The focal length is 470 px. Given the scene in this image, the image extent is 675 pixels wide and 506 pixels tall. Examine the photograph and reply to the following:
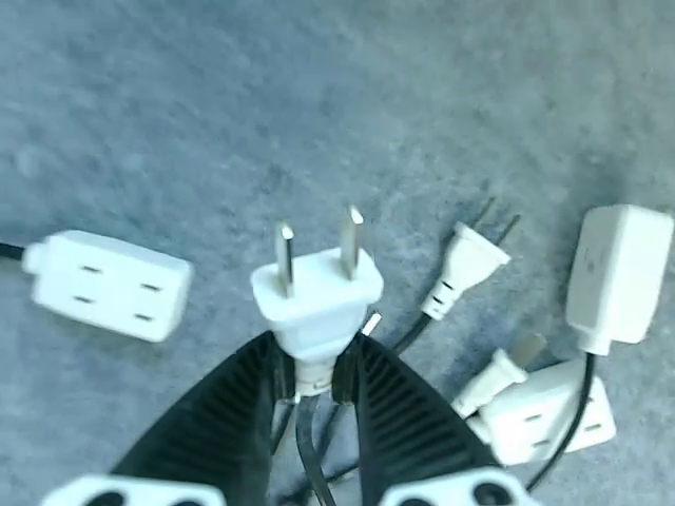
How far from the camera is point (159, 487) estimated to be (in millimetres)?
75

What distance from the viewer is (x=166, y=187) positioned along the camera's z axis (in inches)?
7.23

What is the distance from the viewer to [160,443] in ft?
0.276

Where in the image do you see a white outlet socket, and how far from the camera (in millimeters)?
(109,285), 170 millimeters

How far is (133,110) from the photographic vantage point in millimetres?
178

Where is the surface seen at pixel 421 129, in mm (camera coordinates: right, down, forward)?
(29, -49, 186)

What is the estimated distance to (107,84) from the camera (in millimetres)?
175

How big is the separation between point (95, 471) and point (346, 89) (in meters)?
0.190

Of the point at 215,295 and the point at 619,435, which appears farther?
the point at 619,435

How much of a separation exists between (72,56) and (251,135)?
0.226 feet

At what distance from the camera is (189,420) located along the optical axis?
0.296ft

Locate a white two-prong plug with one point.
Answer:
[315, 289]

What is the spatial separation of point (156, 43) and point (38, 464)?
0.179 metres

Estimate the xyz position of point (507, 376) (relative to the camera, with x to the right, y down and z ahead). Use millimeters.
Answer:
(63, 48, 187)

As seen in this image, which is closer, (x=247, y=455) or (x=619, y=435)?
(x=247, y=455)

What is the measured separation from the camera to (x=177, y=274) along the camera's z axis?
0.561ft

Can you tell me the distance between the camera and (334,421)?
8.09 inches

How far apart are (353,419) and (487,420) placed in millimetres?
56
